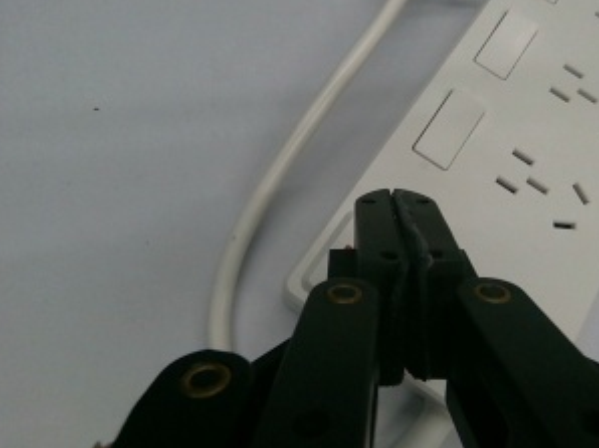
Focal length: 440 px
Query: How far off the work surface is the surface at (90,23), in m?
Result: approximately 0.00 meters
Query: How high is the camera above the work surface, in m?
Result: approximately 0.16 meters
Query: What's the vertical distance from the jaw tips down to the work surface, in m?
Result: approximately 0.05 meters
